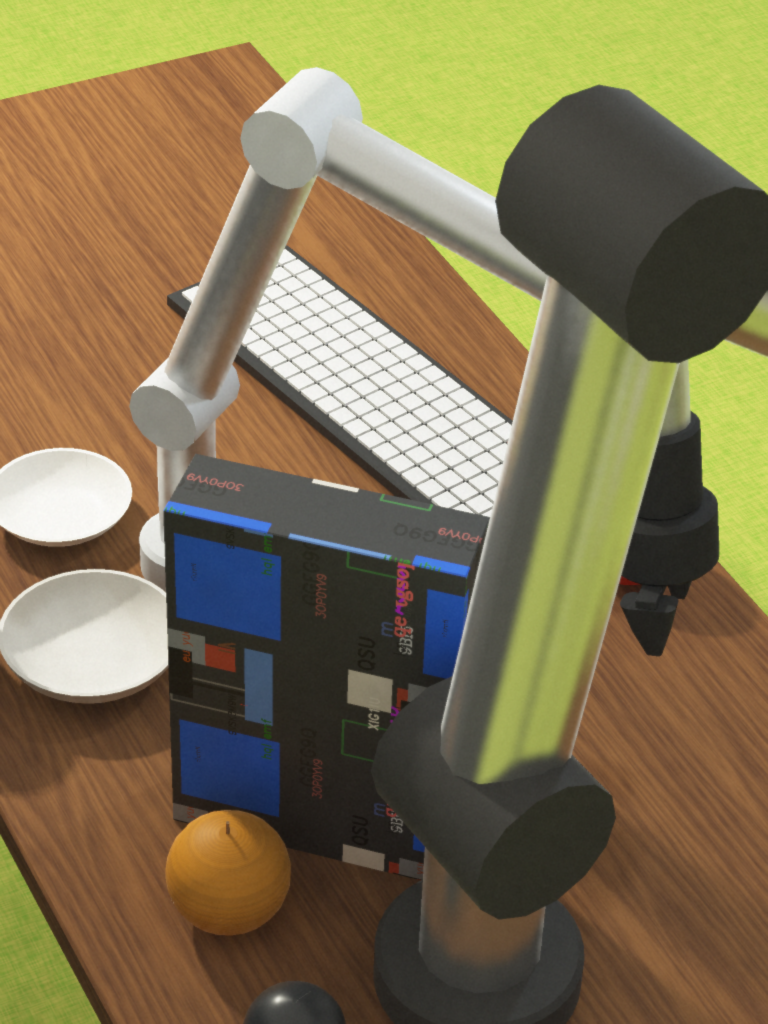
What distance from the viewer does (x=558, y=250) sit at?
4.365 feet

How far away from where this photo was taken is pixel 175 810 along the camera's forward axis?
5.866ft

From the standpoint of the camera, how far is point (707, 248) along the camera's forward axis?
130.6 cm

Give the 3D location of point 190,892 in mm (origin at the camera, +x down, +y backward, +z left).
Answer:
(246, -1677, 125)

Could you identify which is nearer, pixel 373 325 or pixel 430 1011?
pixel 430 1011

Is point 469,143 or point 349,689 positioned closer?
point 349,689

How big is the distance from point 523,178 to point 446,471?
74.1 centimetres

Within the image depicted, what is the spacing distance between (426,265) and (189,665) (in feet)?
2.35

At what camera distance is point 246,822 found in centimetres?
169.7

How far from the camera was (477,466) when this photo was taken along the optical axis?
81.73 inches

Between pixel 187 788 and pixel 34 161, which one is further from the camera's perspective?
pixel 34 161

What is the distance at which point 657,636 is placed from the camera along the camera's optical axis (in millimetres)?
1730

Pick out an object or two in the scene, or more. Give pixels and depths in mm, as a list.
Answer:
- keyboard (371, 390): 2143 mm
- bowl (87, 635): 1928 mm

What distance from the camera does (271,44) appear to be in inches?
165.62

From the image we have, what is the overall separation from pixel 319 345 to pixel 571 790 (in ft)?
2.46

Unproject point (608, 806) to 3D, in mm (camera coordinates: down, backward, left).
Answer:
(177, -1558, -135)

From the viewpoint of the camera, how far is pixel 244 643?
1.67 metres

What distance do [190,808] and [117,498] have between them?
0.34 m
